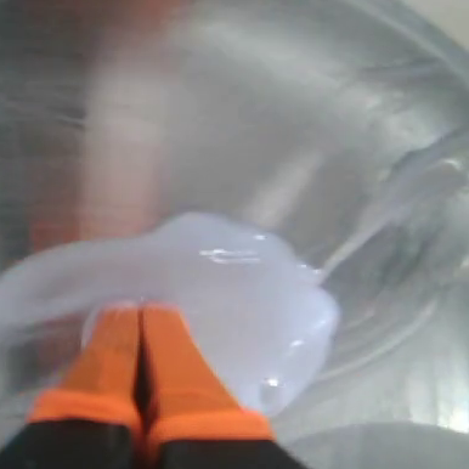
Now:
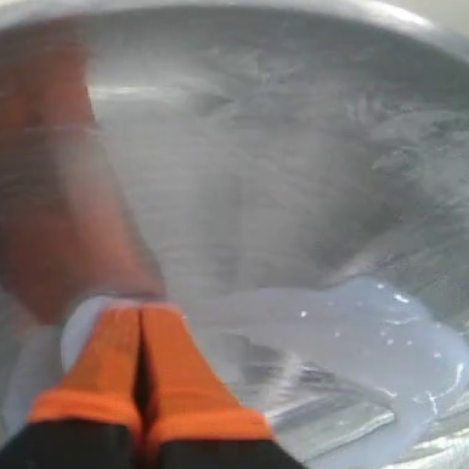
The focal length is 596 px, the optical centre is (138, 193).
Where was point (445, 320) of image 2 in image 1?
[306, 249]
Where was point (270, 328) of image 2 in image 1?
[93, 286]
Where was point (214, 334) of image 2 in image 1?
[27, 301]
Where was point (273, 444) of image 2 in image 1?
on the gripper
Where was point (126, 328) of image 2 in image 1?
on the gripper
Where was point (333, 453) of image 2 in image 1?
hidden
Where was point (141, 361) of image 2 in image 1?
on the gripper
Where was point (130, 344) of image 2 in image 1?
on the gripper
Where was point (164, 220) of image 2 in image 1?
out of view
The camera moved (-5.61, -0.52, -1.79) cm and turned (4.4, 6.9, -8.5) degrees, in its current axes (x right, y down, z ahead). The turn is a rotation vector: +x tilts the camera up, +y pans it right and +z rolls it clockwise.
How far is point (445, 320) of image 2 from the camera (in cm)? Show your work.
Same point in image 1: (306, 249)
Lens distortion: small
Without the rotation = (306, 249) rotated by (-4.4, -6.9, 8.5) degrees = (219, 312)
Shift in x = 219 − 445 = -226 px
Pixels from centre = 219 − 138 = 81 px
Depth = (focal length × move right − pixels from centre × move ahead) ÷ shift = (596 × (-5.61) − 81 × (-1.79)) ÷ (-226) = (-3343.56 − (-144.99)) ÷ (-226) = -3198.57 ÷ (-226) = 14.2 cm
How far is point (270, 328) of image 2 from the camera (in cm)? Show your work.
Same point in image 1: (93, 286)
Lens distortion: small
Without the rotation = (93, 286) rotated by (-4.4, -6.9, 8.5) degrees = (2, 322)
Shift in x = 2 − 270 = -268 px
Pixels from centre = 2 − 138 = -136 px
Depth = (focal length × move right − pixels from centre × move ahead) ÷ shift = (596 × (-5.61) − (-136) × (-1.79)) ÷ (-268) = (-3343.56 − 243.44) ÷ (-268) = -3587 ÷ (-268) = 13.4 cm
